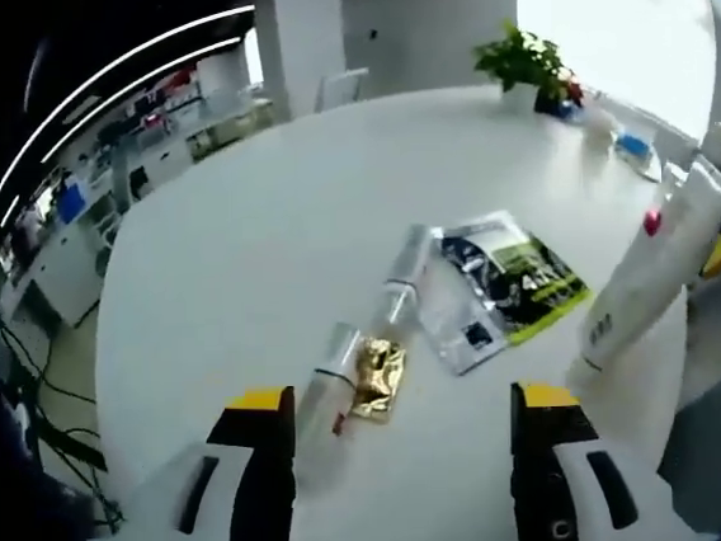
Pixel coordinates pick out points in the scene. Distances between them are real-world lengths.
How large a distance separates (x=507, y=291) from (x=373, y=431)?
0.17 metres

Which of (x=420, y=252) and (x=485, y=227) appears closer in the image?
(x=420, y=252)

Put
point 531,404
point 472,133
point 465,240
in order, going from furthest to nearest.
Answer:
point 472,133
point 465,240
point 531,404

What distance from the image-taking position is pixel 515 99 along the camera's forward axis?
67.4 centimetres

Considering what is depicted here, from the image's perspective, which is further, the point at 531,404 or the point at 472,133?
the point at 472,133

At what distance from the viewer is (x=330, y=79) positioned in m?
0.88

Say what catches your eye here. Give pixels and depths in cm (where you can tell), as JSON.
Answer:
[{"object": "white table", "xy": [253, 201], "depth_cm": 42.7}, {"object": "slim tube", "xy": [406, 271], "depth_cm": 22.6}, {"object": "potted plant", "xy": [526, 55]}, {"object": "tall white tube", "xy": [646, 277]}]

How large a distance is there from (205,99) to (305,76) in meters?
1.05

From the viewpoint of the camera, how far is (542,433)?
5.9 cm

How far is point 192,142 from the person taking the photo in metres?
3.34

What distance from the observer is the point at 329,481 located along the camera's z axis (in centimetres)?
14.0

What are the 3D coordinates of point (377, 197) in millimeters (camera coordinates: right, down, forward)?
(23, -103, 369)

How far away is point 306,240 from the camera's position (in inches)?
12.72

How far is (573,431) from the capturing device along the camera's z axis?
0.06 metres

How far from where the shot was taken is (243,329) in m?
0.24

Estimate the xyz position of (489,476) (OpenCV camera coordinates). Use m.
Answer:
(0.080, 0.137, 0.123)

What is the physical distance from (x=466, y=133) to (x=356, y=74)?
82.0 centimetres

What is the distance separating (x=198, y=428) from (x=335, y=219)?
0.29m
